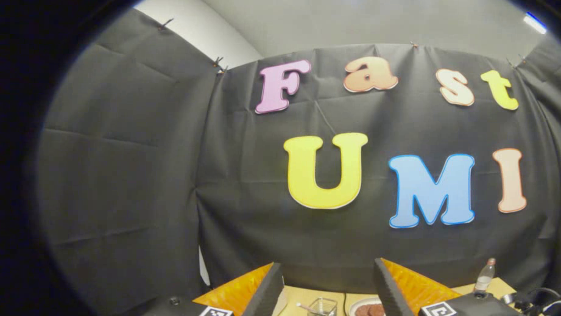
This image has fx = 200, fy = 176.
From the camera's viewpoint, the farther of the spot at (405, 103) and the spot at (225, 60) is the spot at (225, 60).
From where the picture was taken, the spot at (446, 69) is about 630mm away.
The distance separating the spot at (288, 89) and the spot at (405, 103) is roughly 583mm.
The spot at (388, 171) is at a depth of 670mm.
From where the picture was taken, the spot at (288, 89) is about 971mm away.
By my estimate, the spot at (367, 290) is 604mm from the camera.
The distance from the camera to the spot at (327, 134) is 814mm.
